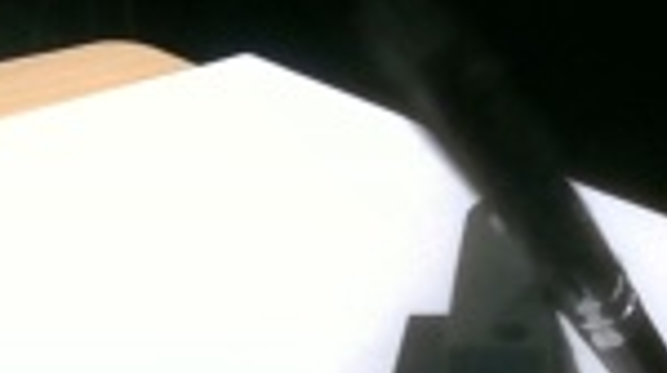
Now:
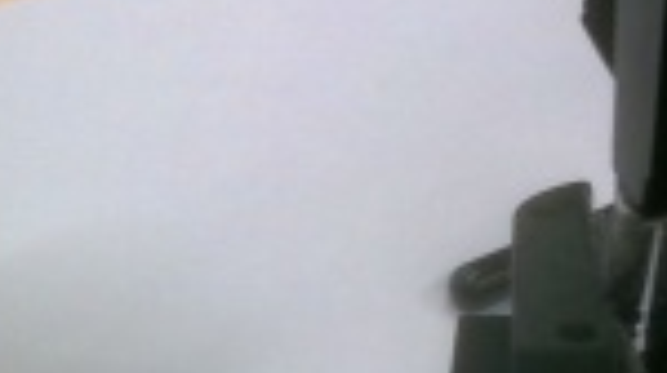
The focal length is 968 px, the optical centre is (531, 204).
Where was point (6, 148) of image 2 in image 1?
out of view
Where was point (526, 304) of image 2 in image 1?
on the gripper
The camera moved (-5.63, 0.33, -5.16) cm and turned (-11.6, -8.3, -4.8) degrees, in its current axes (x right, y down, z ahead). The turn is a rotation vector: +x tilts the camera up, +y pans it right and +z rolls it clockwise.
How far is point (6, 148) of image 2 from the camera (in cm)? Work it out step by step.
Match in image 1: out of view, so can't triangulate
Estimated depth ≈ 33.3 cm
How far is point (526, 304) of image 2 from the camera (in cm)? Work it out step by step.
Match in image 1: it moves with the camera, so can't triangulate
Estimated depth ≈ 8.4 cm
